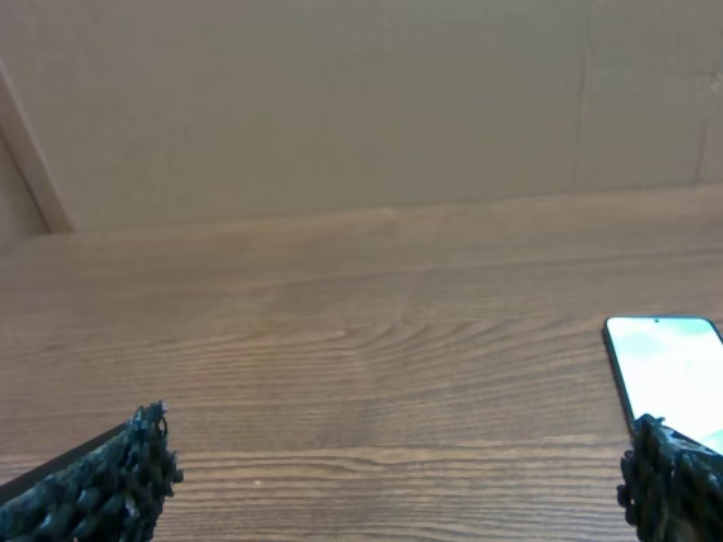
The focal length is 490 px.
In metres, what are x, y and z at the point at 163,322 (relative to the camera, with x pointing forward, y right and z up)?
(0.457, -0.177, -0.047)

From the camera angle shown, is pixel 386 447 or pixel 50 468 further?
pixel 386 447

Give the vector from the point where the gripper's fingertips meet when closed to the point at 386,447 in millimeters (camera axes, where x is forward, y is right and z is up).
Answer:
(203, 8, -74)

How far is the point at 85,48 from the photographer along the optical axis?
0.56 m

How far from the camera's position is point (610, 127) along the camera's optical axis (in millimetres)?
535

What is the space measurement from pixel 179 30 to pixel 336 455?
1.565ft

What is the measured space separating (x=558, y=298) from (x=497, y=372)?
0.339 feet

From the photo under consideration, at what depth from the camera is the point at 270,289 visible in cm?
47.8

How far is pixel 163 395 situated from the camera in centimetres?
37.3

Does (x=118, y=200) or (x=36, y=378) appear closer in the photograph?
(x=36, y=378)

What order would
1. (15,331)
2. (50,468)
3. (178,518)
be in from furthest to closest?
(15,331), (178,518), (50,468)

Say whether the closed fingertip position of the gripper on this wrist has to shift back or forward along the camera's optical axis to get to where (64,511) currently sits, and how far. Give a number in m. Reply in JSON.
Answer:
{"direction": "back", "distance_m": 0.023}

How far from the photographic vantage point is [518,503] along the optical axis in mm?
251

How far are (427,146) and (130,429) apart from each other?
52.7 cm

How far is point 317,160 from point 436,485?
42.2 cm

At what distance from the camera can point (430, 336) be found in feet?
1.25

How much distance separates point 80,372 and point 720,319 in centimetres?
50.2

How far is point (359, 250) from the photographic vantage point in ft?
1.70

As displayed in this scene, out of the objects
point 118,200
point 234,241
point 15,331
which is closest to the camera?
point 15,331

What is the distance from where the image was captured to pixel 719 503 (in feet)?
0.22

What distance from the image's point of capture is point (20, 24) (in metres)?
0.56

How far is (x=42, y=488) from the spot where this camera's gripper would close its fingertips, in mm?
57

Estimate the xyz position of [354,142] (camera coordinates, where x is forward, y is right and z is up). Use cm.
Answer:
(57.9, -0.7, 15.1)

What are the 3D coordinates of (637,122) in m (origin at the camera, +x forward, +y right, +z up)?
(0.529, 0.315, 0.169)

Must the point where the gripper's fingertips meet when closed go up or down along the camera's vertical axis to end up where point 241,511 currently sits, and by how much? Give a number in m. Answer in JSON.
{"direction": "down", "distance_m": 0.100}

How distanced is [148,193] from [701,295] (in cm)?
61.7

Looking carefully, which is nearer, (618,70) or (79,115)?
(618,70)
